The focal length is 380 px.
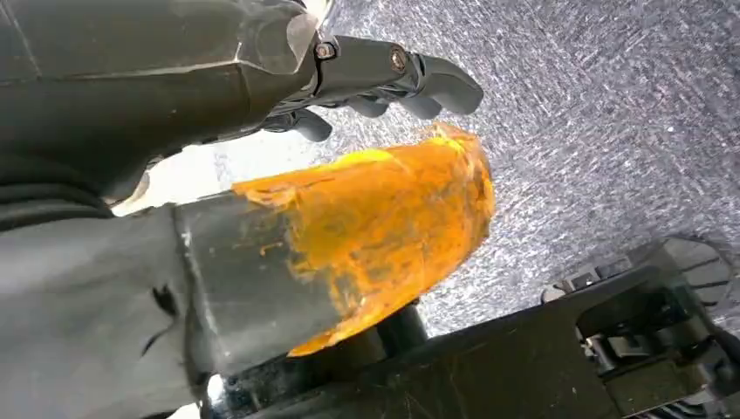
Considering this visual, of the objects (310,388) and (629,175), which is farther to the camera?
(629,175)

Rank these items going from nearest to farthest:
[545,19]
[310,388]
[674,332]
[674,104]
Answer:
[310,388]
[674,332]
[674,104]
[545,19]

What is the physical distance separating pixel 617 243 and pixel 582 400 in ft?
1.423

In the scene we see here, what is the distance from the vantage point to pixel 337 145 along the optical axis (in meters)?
0.874

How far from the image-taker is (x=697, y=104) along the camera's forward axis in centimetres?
43.2

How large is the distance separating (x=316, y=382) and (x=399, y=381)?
2.8 centimetres

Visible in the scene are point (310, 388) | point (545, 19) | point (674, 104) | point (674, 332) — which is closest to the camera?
point (310, 388)

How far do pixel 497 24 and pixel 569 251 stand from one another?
37.7 cm

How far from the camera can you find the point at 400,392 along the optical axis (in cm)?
12.4

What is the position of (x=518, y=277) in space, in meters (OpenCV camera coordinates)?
(0.226, 0.105, 0.594)

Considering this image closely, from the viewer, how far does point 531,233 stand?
577 mm

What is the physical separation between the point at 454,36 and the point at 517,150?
24.2 centimetres

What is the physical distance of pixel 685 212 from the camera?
0.442 metres

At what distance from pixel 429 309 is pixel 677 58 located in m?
0.532

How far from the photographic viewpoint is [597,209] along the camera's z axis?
0.510 meters

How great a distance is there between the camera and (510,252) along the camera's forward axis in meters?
0.602

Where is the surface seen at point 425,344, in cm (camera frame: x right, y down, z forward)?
(1.8, 4.9, 13.8)

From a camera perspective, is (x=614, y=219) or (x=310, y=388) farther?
(x=614, y=219)

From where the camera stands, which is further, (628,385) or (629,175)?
(629,175)

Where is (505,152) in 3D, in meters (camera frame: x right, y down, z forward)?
(0.208, -0.095, 0.601)

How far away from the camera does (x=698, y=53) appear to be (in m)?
0.431

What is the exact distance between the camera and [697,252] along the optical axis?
0.427 meters

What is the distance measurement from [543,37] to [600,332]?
51.1 centimetres
